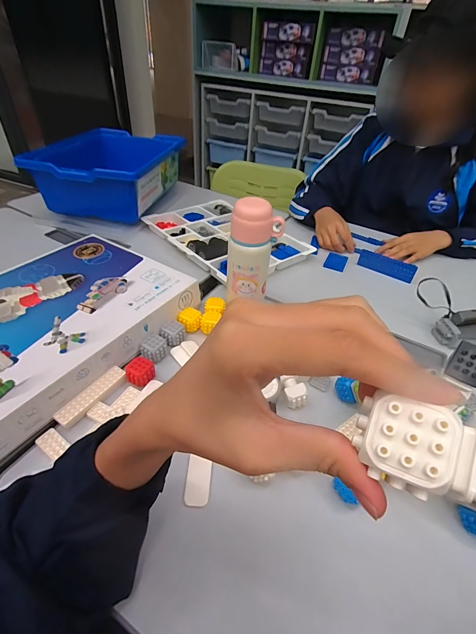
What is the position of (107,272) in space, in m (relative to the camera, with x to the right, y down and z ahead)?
(-0.238, -0.082, 0.584)

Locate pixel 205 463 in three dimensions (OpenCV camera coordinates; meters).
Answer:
(-0.039, 0.178, 0.388)

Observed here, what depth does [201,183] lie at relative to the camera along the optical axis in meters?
2.38

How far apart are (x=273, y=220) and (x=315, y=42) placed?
180.9 centimetres

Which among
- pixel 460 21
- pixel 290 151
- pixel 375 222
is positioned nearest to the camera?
pixel 460 21

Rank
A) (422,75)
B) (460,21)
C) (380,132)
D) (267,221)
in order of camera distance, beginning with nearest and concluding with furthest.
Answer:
1. (267,221)
2. (460,21)
3. (422,75)
4. (380,132)

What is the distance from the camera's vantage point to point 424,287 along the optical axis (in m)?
0.60

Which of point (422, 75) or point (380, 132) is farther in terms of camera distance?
point (380, 132)

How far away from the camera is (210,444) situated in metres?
0.14

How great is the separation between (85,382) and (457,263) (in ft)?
2.93

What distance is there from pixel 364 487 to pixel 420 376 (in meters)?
0.05

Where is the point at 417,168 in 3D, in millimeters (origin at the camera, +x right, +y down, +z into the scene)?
(502, -415, 894)

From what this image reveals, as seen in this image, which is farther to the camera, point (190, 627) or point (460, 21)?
point (460, 21)

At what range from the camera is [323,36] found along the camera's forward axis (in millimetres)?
1687

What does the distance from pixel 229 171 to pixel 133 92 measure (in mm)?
999

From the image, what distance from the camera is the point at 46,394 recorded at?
0.39m

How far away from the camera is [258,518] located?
0.35m

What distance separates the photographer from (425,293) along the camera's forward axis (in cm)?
60.2

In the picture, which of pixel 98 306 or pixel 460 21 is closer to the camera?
pixel 98 306

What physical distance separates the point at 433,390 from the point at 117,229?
83.1 cm

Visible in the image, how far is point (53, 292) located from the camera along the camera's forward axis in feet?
1.75

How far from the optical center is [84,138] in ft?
3.23

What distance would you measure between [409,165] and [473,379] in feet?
2.66
